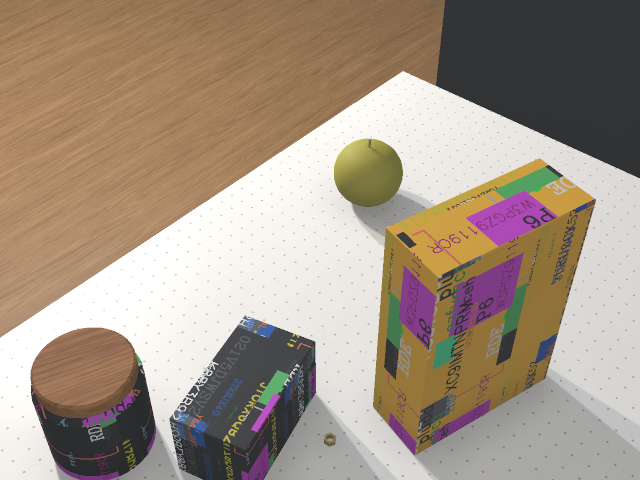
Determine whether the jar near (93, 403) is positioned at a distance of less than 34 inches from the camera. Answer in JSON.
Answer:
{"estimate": true}
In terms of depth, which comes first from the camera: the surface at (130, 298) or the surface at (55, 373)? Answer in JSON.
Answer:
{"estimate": "surface at (55, 373)"}
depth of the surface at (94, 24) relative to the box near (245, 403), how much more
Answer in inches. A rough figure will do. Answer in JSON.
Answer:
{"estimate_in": 74}
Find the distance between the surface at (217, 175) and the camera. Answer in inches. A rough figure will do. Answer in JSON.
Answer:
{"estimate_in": 81}
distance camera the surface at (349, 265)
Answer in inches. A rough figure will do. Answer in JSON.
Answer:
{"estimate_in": 36}
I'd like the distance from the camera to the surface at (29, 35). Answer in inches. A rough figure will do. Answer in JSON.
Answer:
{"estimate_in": 100}
